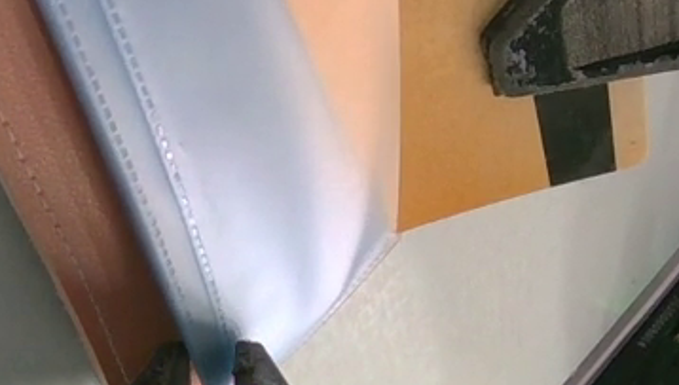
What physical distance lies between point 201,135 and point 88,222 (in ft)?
0.070

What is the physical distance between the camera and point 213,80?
4.71 inches

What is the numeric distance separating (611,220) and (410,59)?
0.180m

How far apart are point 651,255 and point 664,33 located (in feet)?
0.790

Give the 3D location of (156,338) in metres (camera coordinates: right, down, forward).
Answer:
(-0.031, 0.025, 0.135)

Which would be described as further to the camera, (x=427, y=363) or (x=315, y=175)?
(x=427, y=363)

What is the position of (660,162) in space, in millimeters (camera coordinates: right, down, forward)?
(115, -10, 319)

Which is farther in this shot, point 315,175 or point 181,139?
point 315,175

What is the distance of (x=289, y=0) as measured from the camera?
126mm

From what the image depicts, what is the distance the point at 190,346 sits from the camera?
13.4 cm

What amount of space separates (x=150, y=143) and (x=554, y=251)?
19.2 cm

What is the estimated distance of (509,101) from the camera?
16.1cm

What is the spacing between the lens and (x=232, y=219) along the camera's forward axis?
13.2 cm

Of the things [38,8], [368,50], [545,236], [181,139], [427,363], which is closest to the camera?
[38,8]

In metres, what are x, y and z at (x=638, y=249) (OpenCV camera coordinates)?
(0.117, 0.024, 0.344)

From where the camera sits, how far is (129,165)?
0.113m

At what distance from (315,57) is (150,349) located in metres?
0.056

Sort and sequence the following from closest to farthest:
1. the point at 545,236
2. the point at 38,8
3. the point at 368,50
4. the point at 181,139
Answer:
the point at 38,8, the point at 181,139, the point at 368,50, the point at 545,236

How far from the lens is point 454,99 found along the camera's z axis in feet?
0.517

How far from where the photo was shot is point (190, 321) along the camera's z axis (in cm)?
13.2

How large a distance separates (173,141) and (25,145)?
2.2 cm

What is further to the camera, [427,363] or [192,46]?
[427,363]

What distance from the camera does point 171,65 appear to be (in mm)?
113
